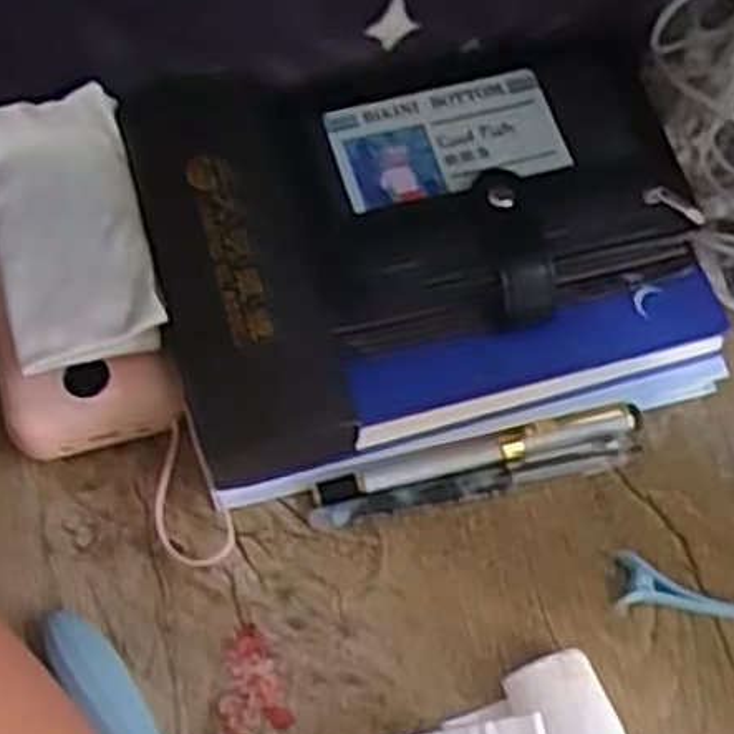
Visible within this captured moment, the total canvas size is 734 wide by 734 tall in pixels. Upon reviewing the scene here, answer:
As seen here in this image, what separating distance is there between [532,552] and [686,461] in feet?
0.246

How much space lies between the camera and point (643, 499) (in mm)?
462

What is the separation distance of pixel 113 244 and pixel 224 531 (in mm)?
118

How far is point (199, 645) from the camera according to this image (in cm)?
42.8

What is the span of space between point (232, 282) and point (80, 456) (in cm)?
10.0

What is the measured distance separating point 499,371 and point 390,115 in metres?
0.111

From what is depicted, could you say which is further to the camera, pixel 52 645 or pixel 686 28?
pixel 686 28

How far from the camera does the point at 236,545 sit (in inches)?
17.49

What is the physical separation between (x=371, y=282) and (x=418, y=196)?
4.4 centimetres

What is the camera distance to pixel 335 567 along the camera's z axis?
17.45 inches

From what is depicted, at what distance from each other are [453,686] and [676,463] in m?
0.130

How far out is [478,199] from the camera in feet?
1.459

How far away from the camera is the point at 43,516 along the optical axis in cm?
44.8

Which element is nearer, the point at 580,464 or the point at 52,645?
the point at 52,645

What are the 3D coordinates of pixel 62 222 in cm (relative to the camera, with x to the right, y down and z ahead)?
(-11.8, -5.6, 44.5)

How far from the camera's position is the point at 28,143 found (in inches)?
18.10

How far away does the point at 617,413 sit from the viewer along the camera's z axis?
1.525 feet

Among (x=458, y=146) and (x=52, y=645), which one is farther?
(x=458, y=146)

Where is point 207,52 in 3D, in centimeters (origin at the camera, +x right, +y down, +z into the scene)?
(-6.0, -11.8, 43.9)

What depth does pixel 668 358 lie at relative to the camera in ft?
1.502

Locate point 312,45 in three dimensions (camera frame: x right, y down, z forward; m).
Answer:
(-0.021, -0.122, 0.445)
